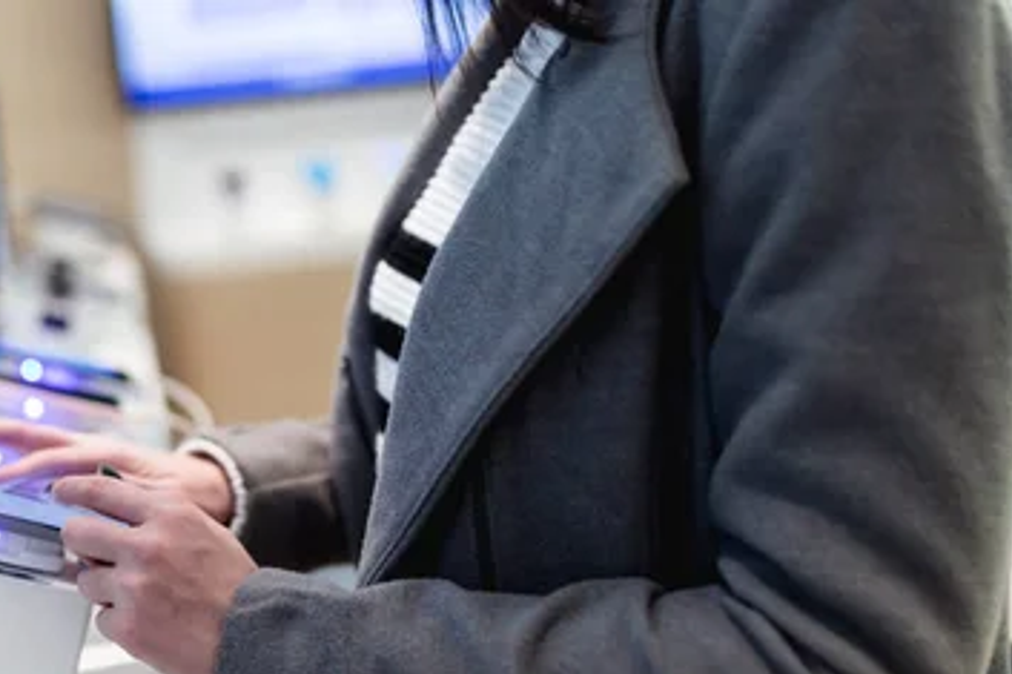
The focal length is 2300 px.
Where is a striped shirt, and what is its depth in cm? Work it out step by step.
Location: (448, 202)
Edge pixels: (379, 394), (540, 27)
Apparent span = sqrt((540 - 379)^2 + (394 - 27)^2) = 401 px
Actual span: about 21.7 cm
Depth = focal length * actual span / apparent span = 2300 * 21.7 / 401 = 124.5 cm
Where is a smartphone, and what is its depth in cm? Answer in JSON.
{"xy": [4, 509], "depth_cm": 126.2}
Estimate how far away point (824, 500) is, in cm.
105.7
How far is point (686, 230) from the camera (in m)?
1.127
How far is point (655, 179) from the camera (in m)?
1.100
